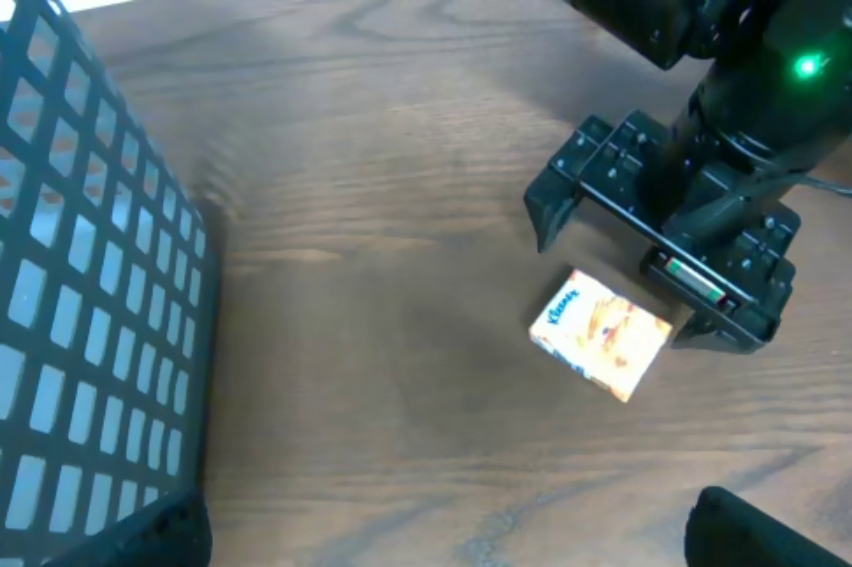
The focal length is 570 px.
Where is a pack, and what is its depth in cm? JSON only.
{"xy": [601, 334], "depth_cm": 35.8}
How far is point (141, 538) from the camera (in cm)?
7.5
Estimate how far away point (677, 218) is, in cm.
25.6
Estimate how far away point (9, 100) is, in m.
0.22
